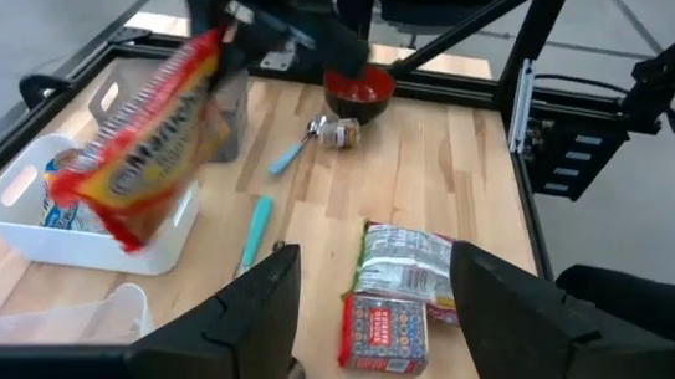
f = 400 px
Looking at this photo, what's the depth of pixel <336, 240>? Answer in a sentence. The z-distance from the camera to pixel <336, 240> is 51.5 cm.
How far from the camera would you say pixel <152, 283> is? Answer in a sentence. The depth of pixel <152, 283> is 45.5 cm.
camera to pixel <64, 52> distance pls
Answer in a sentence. From where the picture was taken, pixel <64, 52> is about 234.4 cm away.
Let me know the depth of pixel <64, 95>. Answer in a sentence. Pixel <64, 95> has a depth from the camera of 64.6 cm.
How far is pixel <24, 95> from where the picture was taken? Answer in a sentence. In camera coordinates, pixel <24, 95> has a depth of 64.8 cm.
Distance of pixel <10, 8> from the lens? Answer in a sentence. From the viewpoint of this photo, pixel <10, 8> is 263.6 cm away.
